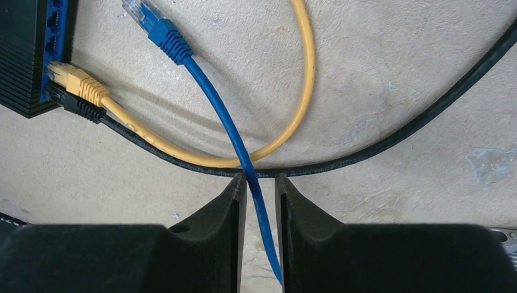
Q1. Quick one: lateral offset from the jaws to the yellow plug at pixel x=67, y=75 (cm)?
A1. 11.3 cm left

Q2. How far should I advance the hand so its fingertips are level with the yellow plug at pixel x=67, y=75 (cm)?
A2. 5.5 cm

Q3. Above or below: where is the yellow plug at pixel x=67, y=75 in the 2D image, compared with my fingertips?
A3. above

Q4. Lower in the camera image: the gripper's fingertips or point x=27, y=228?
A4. point x=27, y=228

